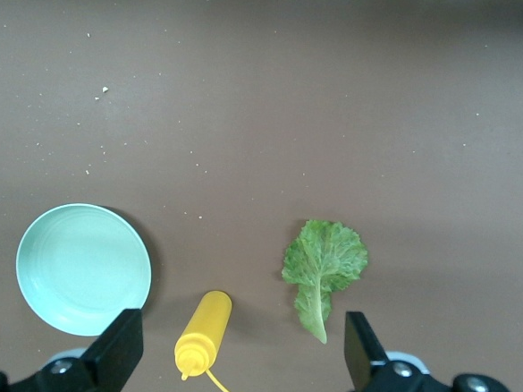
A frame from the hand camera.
Question: Would the tool's pointing direction hit within 0.05 meters of the leaf seen at (324, 264)?
1: Yes 2: No
Answer: 2: No

Question: How far is it, along the gripper's heading, from the fingertips to the leaf seen at (324, 264)?
1: 0.321 meters 2: 0.540 meters
Answer: 1: 0.321 meters

